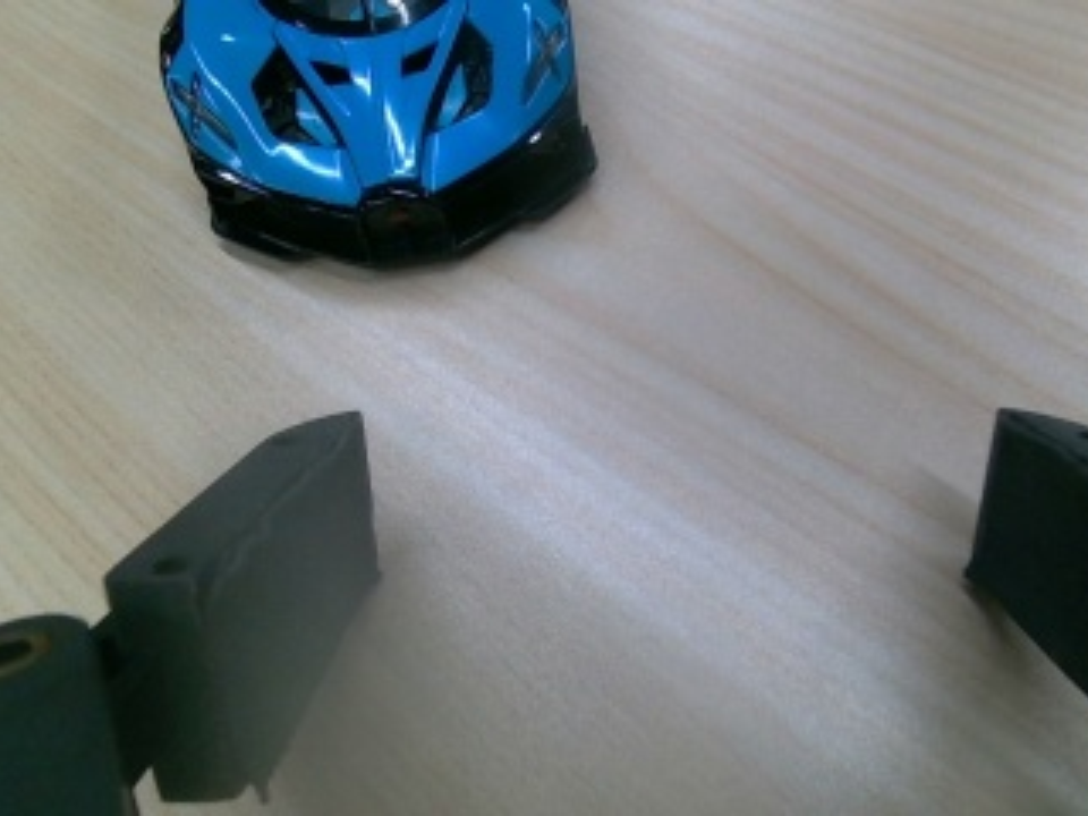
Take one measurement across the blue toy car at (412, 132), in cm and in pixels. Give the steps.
True span: about 6.4 cm
Opposite edges: (181, 132), (586, 132)
Apparent span = 586 - 181 = 405 px
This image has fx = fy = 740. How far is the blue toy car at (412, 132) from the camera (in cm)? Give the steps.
Depth = focal length * true span / apparent span = 740 * 6.4 / 405 = 11.7 cm
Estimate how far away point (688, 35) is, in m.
0.155
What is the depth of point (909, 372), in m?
0.116
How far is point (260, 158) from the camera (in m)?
0.114
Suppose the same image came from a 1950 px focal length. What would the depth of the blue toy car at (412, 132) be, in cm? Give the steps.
Depth = focal length * true span / apparent span = 1950 * 6.4 / 405 = 30.8 cm
